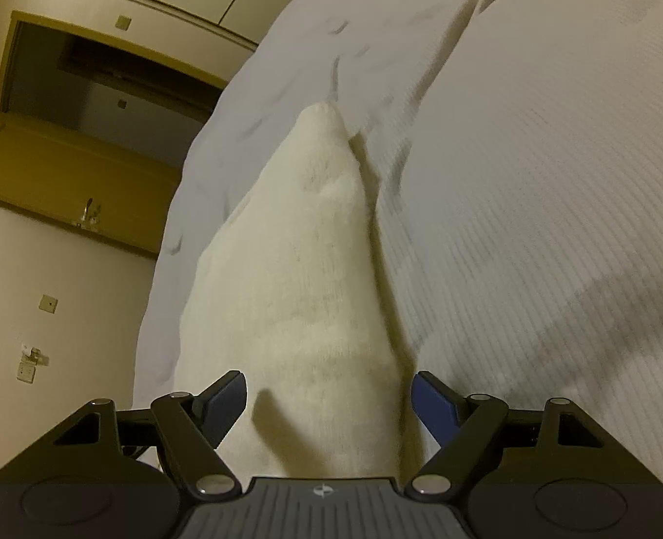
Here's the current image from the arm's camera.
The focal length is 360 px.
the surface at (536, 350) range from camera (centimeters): 10.4
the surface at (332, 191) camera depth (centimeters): 22.1
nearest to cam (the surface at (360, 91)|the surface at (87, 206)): surface at (360, 91)
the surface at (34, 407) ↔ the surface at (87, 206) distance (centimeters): 110.4
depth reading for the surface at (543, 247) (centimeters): 11.4
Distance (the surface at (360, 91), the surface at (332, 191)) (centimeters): 14.4
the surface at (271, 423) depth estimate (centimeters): 15.1
